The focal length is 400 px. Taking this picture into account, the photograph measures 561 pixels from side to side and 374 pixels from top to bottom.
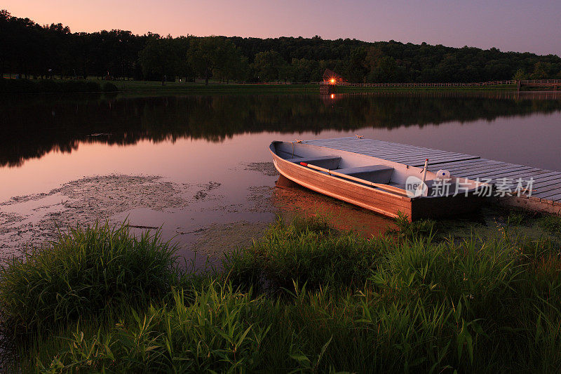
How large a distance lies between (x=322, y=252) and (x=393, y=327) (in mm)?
2467

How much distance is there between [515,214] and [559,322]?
17.8 ft

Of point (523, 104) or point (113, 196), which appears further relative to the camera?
point (523, 104)

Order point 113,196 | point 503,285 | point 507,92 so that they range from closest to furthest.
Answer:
1. point 503,285
2. point 113,196
3. point 507,92

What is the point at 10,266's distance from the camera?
16.0ft

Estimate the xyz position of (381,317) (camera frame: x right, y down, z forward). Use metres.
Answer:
(0.86, 1.11, 3.41)

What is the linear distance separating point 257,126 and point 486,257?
865 inches

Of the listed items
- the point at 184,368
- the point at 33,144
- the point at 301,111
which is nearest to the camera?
the point at 184,368

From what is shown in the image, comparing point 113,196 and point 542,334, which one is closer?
point 542,334

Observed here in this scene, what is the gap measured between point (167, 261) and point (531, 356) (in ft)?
13.6

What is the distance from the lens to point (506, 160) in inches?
598

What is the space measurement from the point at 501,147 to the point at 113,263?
1812 centimetres

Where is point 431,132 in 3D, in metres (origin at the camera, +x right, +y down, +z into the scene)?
(8.70, -3.15, 23.12)

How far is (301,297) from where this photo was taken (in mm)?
4238

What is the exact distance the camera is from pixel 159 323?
360 cm

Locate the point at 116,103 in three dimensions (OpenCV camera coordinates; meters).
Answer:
(-17.59, -8.93, 42.97)

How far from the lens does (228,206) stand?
374 inches

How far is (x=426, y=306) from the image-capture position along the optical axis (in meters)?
3.84

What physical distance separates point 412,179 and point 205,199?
16.6ft

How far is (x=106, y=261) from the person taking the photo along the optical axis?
4.86 metres

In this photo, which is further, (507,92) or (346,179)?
(507,92)

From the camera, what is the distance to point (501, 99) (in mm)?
50906

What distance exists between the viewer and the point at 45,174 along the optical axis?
12734 millimetres
